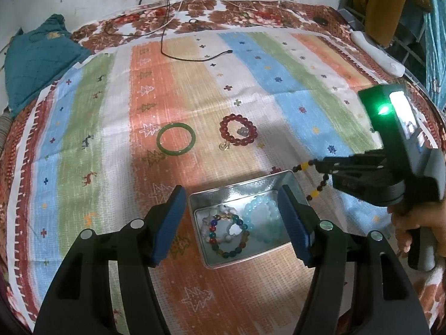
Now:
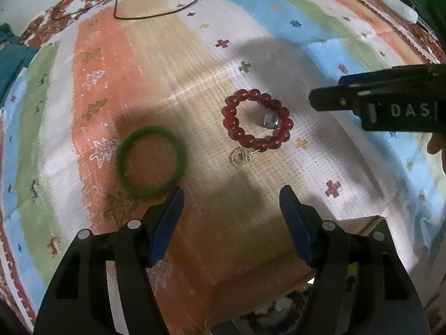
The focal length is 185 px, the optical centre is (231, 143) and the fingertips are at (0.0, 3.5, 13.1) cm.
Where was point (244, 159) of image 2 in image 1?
[226, 147]
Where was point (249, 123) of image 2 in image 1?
[233, 130]
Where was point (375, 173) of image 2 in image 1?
[308, 169]
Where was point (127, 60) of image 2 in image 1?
[169, 84]
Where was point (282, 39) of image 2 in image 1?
[265, 89]
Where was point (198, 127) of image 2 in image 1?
[206, 128]
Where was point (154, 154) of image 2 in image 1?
[179, 136]
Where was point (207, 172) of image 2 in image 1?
[206, 149]
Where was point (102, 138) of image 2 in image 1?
[149, 123]
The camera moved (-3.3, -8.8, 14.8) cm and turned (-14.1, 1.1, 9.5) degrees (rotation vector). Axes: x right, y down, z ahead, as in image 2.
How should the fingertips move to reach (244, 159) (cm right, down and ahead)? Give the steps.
Same point in image 1: (226, 147)
Lens distortion: small
Without the rotation = (226, 147) rotated by (14.1, -1.1, -9.5) degrees = (219, 102)
Disparity in y = 102 - 159 = -57 px
Pixels from centre = 102 - 143 = -41 px
Depth = (focal length * move down - pixels from centre * move ahead) / disparity = (185 * (-8.8) - (-41) * 14.8) / (-57) = (-1628 - (-606.8)) / (-57) = -1021.2 / (-57) = 17.9 cm
Right of the camera = (x - centre x) * depth / focal length = (244 - 231) * 17.9 / 185 = 1.3 cm
Down from the camera = (y - centre y) * depth / focal length = (159 - 143) * 17.9 / 185 = 1.5 cm
Offset = (right, down, depth) - fingertips = (1.3, 1.5, 17.9) - (0.0, 3.5, 13.1) = (1.3, -2.0, 4.8) cm
Is that point where the fingertips would close? no
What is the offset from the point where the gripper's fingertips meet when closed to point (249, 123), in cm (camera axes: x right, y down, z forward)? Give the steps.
Same point in image 1: (233, 130)
Lens distortion: small
Without the rotation = (233, 130) rotated by (14.1, -1.1, -9.5) degrees = (223, 83)
Disparity in y = 83 - 123 = -40 px
Pixels from centre = 83 - 143 = -60 px
Depth = (focal length * move down - pixels from centre * move ahead) / disparity = (185 * (-8.8) - (-60) * 14.8) / (-40) = (-1628 - (-888)) / (-40) = -740 / (-40) = 18.5 cm
Right of the camera = (x - centre x) * depth / focal length = (249 - 231) * 18.5 / 185 = 1.8 cm
Down from the camera = (y - centre y) * depth / focal length = (123 - 143) * 18.5 / 185 = -2.0 cm
Offset = (right, down, depth) - fingertips = (1.8, -2.0, 18.5) - (0.0, 3.5, 13.1) = (1.8, -5.5, 5.4) cm
Is that point where the fingertips would close? no
